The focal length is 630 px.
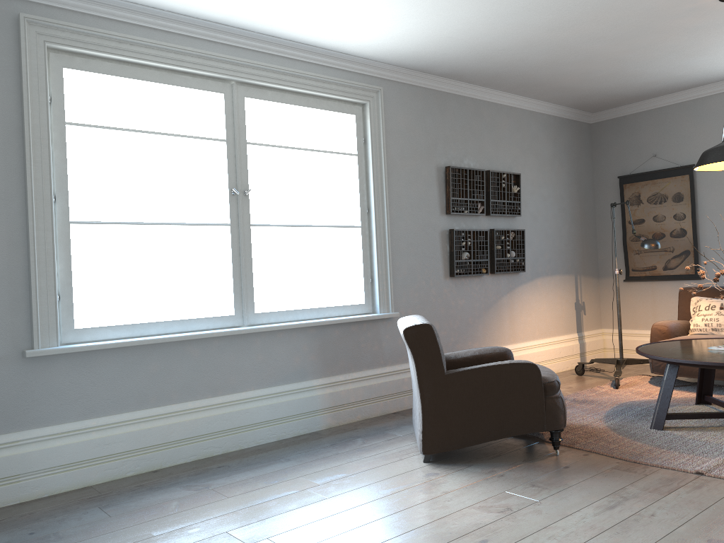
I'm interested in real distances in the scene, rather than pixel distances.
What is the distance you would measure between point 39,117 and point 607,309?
583 centimetres

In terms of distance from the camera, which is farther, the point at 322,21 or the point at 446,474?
the point at 322,21

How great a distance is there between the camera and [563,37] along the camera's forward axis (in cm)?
458

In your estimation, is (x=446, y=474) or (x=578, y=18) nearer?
(x=446, y=474)

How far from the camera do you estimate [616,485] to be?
3039 mm

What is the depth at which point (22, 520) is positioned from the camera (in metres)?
2.98

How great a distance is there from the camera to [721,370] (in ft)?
15.7

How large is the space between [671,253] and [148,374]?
17.0ft

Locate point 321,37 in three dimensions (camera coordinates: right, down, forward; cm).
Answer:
(-28, -159, 435)

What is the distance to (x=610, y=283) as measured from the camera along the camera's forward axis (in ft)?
22.6

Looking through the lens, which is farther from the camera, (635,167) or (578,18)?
(635,167)

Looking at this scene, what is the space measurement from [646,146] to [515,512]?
197 inches

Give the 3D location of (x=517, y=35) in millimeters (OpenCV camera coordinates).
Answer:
(1111, -1659, 4490)

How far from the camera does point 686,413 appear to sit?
3.98 metres

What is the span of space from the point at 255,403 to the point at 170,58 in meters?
2.25

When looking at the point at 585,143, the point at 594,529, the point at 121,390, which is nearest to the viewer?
the point at 594,529

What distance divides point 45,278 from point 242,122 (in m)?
1.62

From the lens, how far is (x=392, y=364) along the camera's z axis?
195 inches

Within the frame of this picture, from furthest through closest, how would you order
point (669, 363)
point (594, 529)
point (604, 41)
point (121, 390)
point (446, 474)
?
point (604, 41), point (669, 363), point (121, 390), point (446, 474), point (594, 529)

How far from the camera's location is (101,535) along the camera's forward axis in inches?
108

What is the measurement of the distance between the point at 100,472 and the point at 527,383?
2.43 metres

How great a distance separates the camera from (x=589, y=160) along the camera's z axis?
22.9 feet

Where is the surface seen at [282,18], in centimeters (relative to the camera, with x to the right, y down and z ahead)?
(-51, -158, 398)
